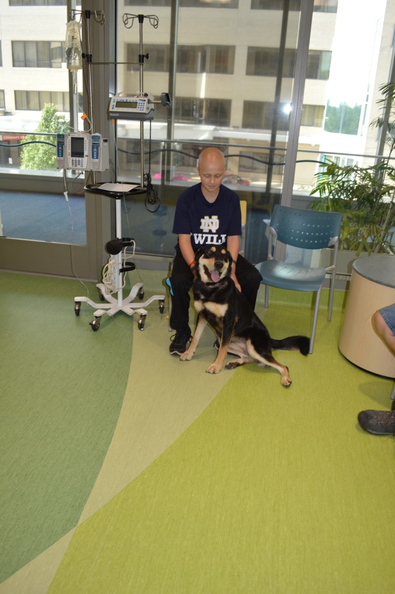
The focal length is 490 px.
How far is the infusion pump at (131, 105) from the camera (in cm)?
349.6
